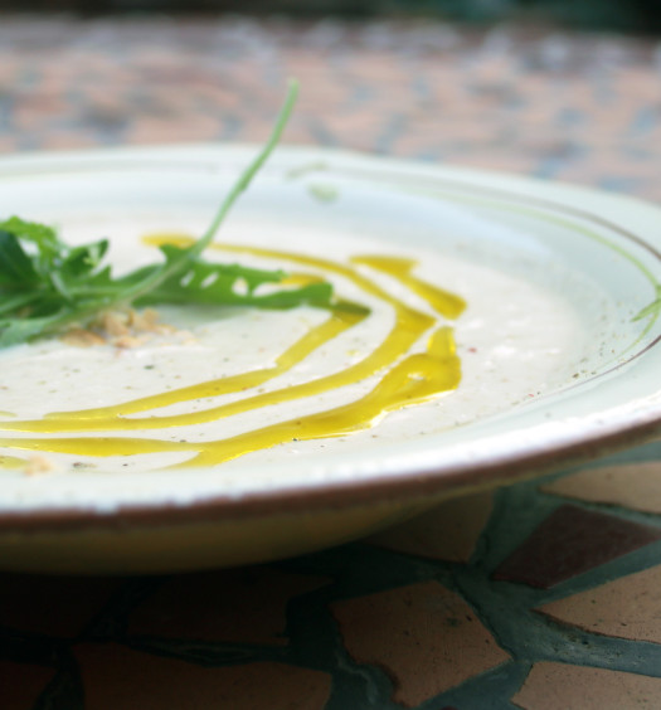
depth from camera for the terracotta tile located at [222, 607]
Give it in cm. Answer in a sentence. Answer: The distance between the lens and the terracotta tile located at [222, 607] is 34.4 cm.
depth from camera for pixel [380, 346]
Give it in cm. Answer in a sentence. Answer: The distance between the lens and pixel [380, 346] is 41.4 cm.
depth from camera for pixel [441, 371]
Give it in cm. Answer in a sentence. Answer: The distance between the lens and pixel [441, 371] is 38.9 cm.
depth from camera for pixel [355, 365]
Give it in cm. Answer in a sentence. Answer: The distance between the lens and pixel [355, 365] is 39.6 cm.
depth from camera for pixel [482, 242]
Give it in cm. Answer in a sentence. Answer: The distance between the lens and pixel [482, 242] is 50.2 cm.
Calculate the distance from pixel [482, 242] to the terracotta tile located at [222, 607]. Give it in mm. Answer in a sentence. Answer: The distance from pixel [482, 242] to the terracotta tile located at [222, 607] is 199 mm.
